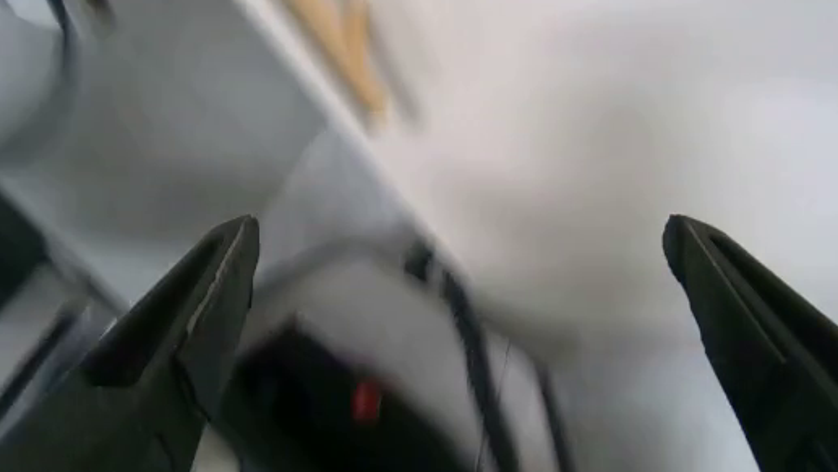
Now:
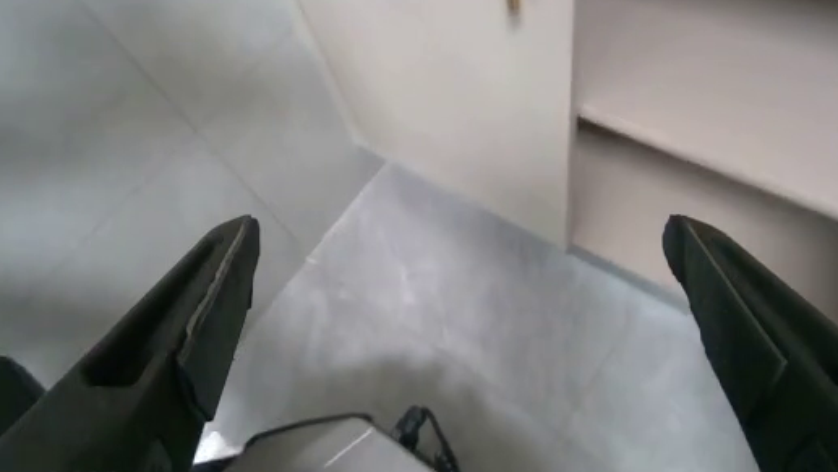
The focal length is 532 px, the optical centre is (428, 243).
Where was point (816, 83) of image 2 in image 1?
out of view
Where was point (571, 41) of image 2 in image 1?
out of view
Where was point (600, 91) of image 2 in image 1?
out of view
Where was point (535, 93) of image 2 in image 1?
out of view
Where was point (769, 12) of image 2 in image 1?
out of view
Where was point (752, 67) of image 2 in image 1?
out of view
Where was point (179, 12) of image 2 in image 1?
out of view
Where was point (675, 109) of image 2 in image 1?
out of view
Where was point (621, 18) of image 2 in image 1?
out of view
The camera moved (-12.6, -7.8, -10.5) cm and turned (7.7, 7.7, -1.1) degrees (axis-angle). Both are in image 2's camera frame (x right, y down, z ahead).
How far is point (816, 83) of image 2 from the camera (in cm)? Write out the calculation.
In image 1: out of view, so can't triangulate
Estimated depth ≈ 53.1 cm
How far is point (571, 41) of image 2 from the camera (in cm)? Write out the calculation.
In image 1: out of view, so can't triangulate
Estimated depth ≈ 42.1 cm
